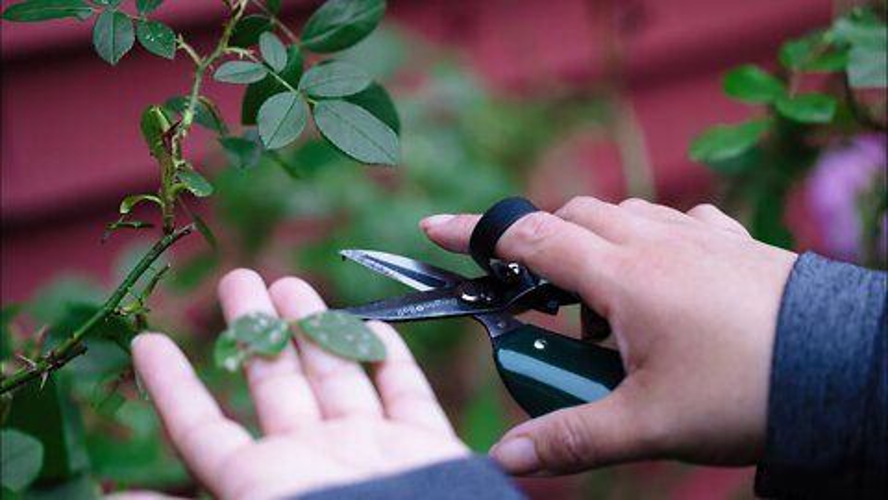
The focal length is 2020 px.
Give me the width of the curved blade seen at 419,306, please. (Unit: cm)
Around 1.0 centimetres.

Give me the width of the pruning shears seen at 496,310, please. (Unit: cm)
Around 6.0 centimetres.

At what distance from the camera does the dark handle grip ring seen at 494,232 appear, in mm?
Around 763 millimetres.

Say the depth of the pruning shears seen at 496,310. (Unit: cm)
Around 77.4 centimetres.

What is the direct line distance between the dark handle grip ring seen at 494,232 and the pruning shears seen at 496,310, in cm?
Around 3.1 centimetres.

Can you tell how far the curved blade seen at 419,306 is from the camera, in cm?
Around 76.9 centimetres.

